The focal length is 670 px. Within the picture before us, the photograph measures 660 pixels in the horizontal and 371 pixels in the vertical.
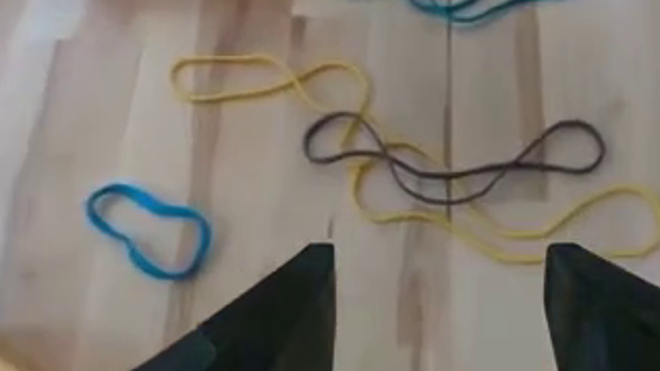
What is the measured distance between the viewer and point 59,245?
1.153ft

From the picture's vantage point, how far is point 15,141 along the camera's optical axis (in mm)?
384

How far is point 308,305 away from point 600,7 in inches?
11.58

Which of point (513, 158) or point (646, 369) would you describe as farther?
point (513, 158)

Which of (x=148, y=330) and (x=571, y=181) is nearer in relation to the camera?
(x=571, y=181)

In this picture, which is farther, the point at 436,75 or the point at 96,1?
the point at 96,1

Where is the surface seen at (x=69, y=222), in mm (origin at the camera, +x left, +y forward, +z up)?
(132, 355, -19)

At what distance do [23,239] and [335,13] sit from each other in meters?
0.200

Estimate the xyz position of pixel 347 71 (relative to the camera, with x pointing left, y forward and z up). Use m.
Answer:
(-0.010, 0.346, 0.059)

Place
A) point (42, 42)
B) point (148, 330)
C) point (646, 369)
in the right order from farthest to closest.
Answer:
1. point (42, 42)
2. point (148, 330)
3. point (646, 369)

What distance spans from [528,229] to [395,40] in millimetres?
121

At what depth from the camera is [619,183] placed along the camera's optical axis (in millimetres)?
288

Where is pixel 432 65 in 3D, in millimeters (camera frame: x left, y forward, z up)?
(-52, 334, 61)

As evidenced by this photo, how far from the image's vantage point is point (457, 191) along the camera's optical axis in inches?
12.07

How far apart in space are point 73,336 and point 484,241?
0.648 feet

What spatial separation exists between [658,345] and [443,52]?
11.03 inches

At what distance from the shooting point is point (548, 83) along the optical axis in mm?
314

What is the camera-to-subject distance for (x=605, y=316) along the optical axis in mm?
82

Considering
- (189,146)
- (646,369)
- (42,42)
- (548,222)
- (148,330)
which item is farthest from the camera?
(42,42)

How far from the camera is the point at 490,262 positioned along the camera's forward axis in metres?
0.290

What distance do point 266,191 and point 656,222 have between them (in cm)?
17.9

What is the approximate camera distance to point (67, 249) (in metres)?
0.349

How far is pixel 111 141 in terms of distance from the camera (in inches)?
14.46
